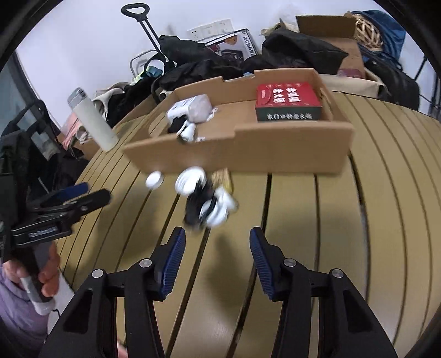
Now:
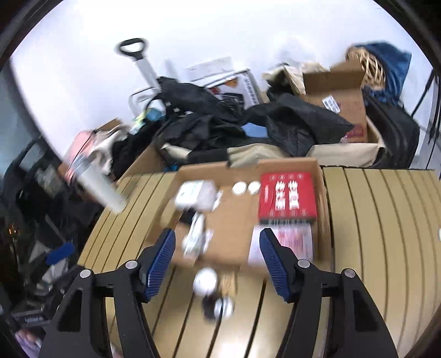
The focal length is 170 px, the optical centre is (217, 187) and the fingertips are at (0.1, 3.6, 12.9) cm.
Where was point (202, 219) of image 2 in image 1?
[194, 126]
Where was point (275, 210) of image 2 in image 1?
[274, 102]
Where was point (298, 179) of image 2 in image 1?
[296, 86]
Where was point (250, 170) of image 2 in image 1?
[246, 82]
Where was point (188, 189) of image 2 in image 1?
[181, 103]
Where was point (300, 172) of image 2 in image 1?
[298, 82]
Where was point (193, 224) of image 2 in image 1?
[183, 127]
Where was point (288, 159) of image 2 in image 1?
[284, 69]
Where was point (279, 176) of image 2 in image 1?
[276, 85]
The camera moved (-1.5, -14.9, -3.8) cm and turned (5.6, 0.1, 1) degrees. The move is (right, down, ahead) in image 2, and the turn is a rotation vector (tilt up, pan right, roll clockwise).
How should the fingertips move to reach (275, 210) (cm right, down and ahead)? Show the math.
In image 1: (274, 102)
Lens distortion: too large to triangulate
Depth by eye ≈ 28.1 cm
Right of the camera ≈ 10.1 cm
Down from the camera ≈ 4.1 cm
From the fingertips = (right, down, depth) − fingertips = (10.1, 4.1, 28.1) − (0.1, 3.6, 12.9) = (10.0, 0.5, 15.2) cm
Between the fingers? no
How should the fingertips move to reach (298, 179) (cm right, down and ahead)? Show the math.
In image 1: (296, 86)
Lens distortion: too large to triangulate
Depth by eye ≈ 30.5 cm
Right of the camera ≈ 15.7 cm
Down from the camera ≈ -1.4 cm
From the fingertips = (right, down, depth) − fingertips = (15.7, -1.4, 30.5) − (0.1, 3.6, 12.9) = (15.6, -5.0, 17.6) cm
Between the fingers? no
